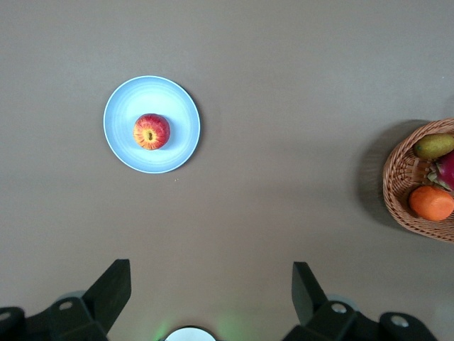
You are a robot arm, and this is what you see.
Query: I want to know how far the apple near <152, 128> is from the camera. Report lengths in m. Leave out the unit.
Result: 0.524
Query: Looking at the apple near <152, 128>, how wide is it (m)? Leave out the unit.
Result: 0.069
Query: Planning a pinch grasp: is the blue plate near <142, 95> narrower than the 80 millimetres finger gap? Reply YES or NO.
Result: NO
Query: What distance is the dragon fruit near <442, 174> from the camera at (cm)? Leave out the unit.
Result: 55.1
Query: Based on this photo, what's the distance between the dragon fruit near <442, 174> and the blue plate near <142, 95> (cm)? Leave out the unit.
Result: 63.0
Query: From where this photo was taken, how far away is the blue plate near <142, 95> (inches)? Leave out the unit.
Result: 22.3
